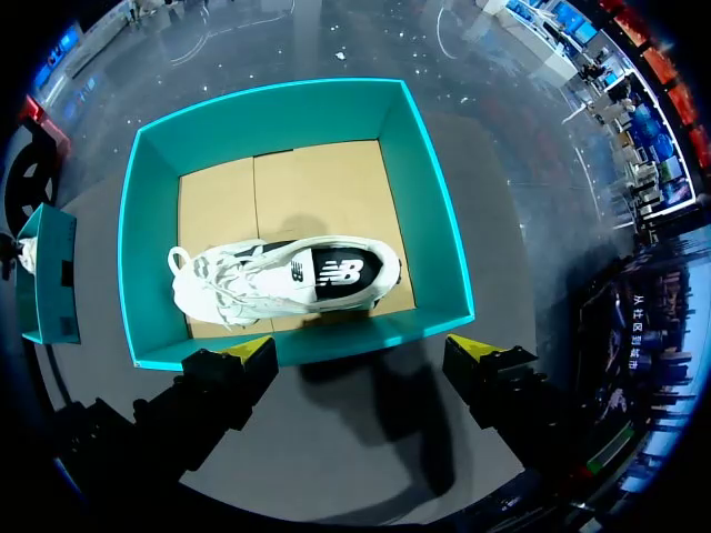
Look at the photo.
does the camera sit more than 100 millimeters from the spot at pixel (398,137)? yes
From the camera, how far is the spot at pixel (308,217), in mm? 334
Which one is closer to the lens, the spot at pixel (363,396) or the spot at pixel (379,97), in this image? spot at pixel (379,97)
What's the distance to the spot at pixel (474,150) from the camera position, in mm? 419
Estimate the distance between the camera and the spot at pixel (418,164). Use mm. 261
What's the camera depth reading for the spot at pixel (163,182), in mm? 252
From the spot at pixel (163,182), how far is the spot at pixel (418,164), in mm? 366
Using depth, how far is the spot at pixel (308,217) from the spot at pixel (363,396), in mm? 283
